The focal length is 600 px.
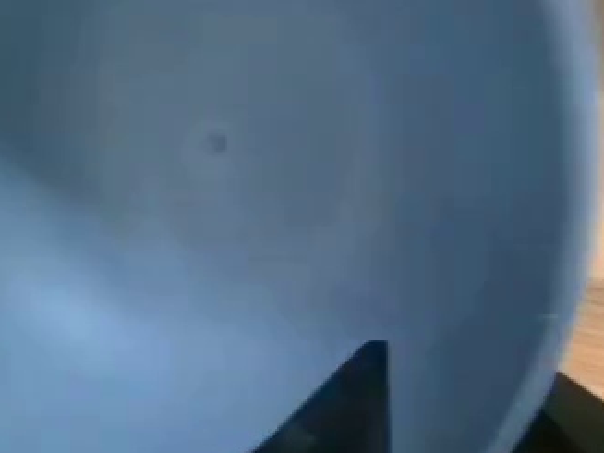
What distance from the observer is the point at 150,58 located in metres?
0.135

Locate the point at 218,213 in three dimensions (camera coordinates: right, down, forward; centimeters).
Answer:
(-1.9, -0.3, 14.3)

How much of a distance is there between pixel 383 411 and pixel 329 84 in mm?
71

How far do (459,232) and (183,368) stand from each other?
7.2 cm

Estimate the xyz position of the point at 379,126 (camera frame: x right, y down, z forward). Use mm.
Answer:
(16, -20, 120)

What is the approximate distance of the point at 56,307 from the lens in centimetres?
14.1

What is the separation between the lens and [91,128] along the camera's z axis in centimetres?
14.2

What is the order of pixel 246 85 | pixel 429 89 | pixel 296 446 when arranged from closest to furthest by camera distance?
pixel 296 446
pixel 429 89
pixel 246 85

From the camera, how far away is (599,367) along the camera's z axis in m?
0.138

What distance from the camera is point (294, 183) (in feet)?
0.444

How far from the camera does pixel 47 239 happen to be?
0.471 ft

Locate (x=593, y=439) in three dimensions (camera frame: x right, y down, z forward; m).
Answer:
(0.033, 0.024, 0.062)

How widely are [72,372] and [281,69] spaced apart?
79 millimetres

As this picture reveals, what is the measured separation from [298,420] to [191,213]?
0.081m

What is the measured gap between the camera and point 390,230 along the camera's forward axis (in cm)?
12.0

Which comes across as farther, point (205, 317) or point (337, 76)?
point (205, 317)

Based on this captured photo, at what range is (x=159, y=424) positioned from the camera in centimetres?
12.9

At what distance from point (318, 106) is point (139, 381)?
0.072 metres

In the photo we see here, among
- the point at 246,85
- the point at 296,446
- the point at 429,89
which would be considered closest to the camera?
the point at 296,446

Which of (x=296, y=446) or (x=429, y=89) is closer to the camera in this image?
(x=296, y=446)

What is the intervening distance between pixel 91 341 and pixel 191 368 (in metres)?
0.023

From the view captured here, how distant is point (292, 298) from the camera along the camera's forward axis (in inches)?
5.39
